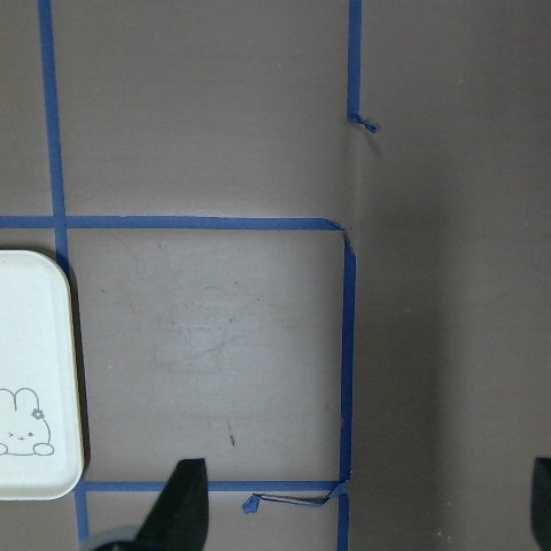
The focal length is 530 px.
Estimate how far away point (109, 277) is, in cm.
44.8
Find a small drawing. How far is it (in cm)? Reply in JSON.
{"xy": [17, 429], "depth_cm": 46.8}
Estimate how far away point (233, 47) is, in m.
0.419
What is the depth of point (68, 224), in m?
0.439
